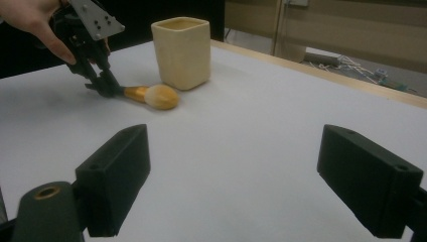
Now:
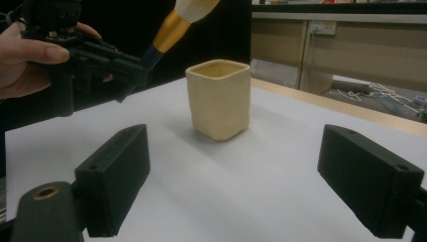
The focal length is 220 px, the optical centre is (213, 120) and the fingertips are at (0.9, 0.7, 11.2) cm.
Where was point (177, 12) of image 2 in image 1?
out of view
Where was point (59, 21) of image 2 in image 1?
out of view
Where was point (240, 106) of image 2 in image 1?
[200, 58]
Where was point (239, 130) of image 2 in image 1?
[200, 82]
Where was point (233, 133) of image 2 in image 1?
[195, 84]
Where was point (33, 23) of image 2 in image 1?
out of view
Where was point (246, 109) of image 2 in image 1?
[207, 62]
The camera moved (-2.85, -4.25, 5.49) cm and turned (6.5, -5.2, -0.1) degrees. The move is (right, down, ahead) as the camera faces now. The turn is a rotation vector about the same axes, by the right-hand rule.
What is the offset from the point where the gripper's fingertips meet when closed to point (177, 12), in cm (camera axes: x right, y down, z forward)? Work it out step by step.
Match in image 1: out of view, so can't triangulate
Depth by eye ≈ 21.7 cm
Right of the camera ≈ -3.6 cm
Down from the camera ≈ -10.8 cm
From the fingertips = (right, down, depth) - fingertips = (-3.6, -10.8, 21.7) - (0.9, 0.7, 11.2) = (-4.5, -11.5, 10.5) cm
Between the fingers? no
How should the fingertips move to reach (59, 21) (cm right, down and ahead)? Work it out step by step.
Match in image 1: out of view, so can't triangulate
Depth by eye ≈ 23.6 cm
Right of the camera ≈ -16.6 cm
Down from the camera ≈ -10.8 cm
From the fingertips = (right, down, depth) - fingertips = (-16.6, -10.8, 23.6) - (0.9, 0.7, 11.2) = (-17.5, -11.5, 12.4) cm
Between the fingers? no
